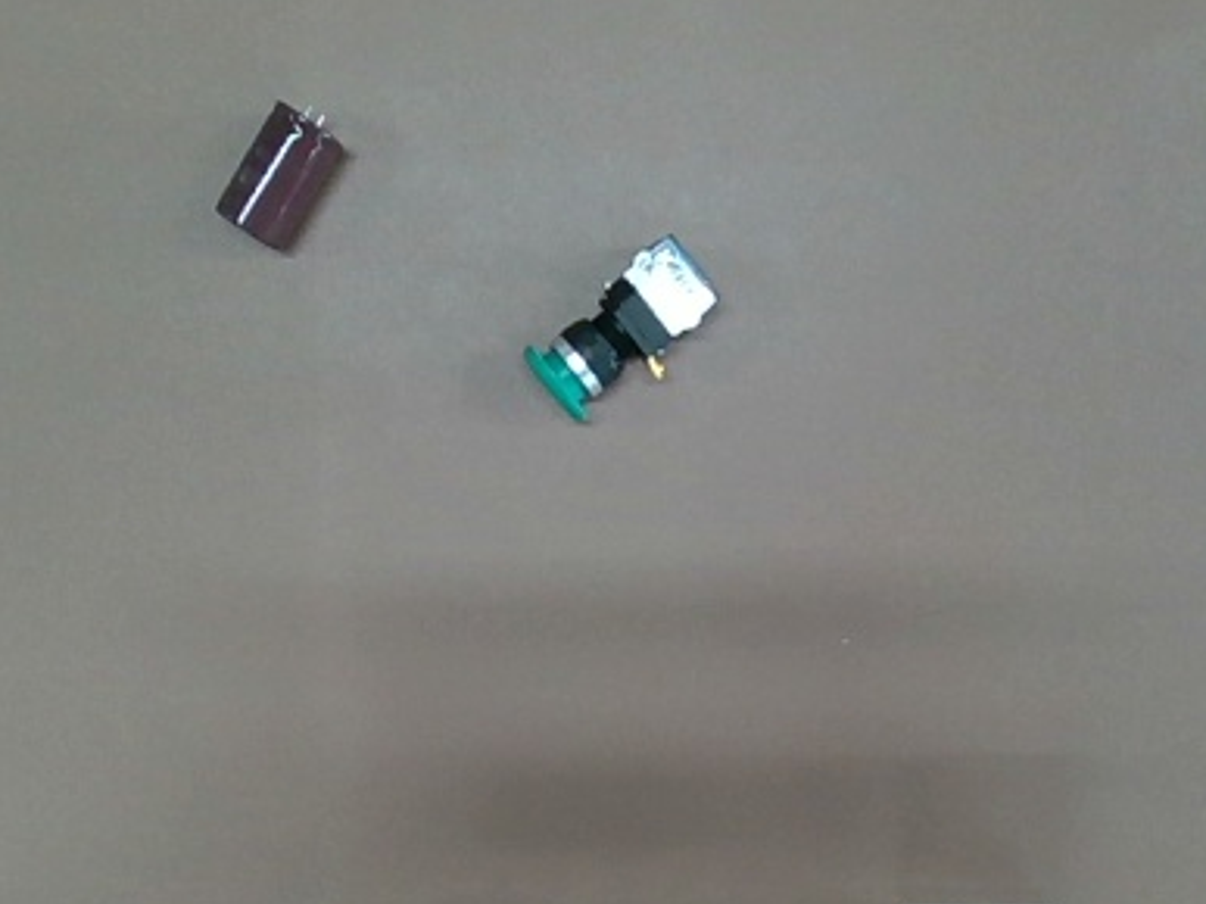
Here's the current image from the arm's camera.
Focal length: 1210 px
please estimate depth for the purple cylinder
Answer in millimeters.
Answer: 481
The purple cylinder @ (282,173) to the green-capped button @ (618,338), how far (millimeters)?
Answer: 150
What would the purple cylinder measure tip to tip (millimeters)?
Answer: 54
